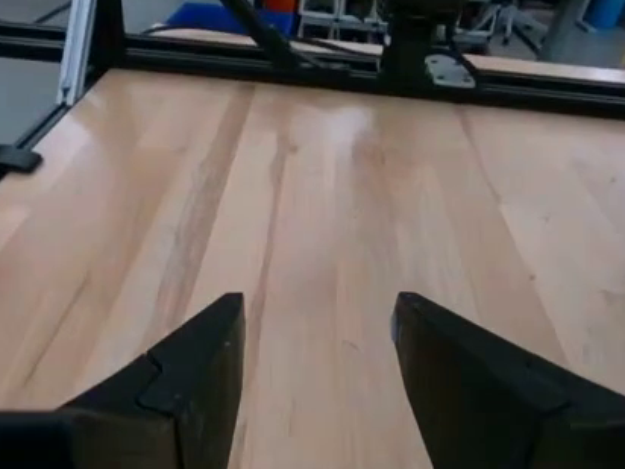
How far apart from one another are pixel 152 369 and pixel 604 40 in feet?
13.592

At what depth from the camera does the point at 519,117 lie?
0.591m

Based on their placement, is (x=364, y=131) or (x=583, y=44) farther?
(x=583, y=44)

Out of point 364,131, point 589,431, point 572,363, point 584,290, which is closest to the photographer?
point 589,431

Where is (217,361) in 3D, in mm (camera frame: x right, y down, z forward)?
(-15, 20, 76)

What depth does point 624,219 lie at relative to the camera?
0.445 m

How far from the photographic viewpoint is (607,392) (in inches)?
2.62

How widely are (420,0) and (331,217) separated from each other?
0.284 m

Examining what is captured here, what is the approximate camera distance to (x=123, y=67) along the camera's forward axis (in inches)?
23.20

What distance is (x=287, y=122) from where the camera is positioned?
521 millimetres

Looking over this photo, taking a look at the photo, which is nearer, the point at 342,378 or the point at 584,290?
the point at 342,378

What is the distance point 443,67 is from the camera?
2.022 feet

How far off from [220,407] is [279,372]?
0.667 feet

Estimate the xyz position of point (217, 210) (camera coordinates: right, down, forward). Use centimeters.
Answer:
(-7.7, -1.9, 38.8)

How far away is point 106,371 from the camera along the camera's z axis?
26.3cm

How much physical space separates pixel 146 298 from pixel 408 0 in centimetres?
41.8

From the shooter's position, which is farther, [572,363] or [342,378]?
[572,363]

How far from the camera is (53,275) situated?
312mm

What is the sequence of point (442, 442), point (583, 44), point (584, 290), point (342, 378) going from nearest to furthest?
1. point (442, 442)
2. point (342, 378)
3. point (584, 290)
4. point (583, 44)

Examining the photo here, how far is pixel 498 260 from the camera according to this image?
1.252 feet

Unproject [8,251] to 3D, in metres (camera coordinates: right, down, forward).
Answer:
(-0.213, 0.012, 0.324)

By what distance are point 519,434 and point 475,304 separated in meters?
0.289

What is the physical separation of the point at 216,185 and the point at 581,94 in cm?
47.0
